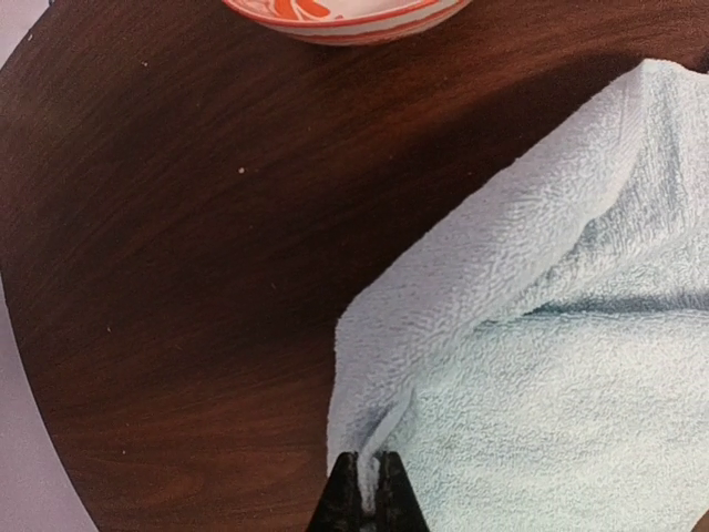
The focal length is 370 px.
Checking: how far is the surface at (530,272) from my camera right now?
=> It's 9.9 centimetres away.
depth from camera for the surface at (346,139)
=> 15.2 centimetres.
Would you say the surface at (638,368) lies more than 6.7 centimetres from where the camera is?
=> Yes
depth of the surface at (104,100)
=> 18.4 centimetres, roughly.
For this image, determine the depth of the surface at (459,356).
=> Around 13.4 centimetres.
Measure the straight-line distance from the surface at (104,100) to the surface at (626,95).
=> They're about 27.7 centimetres apart.
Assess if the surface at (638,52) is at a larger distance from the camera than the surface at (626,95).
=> Yes
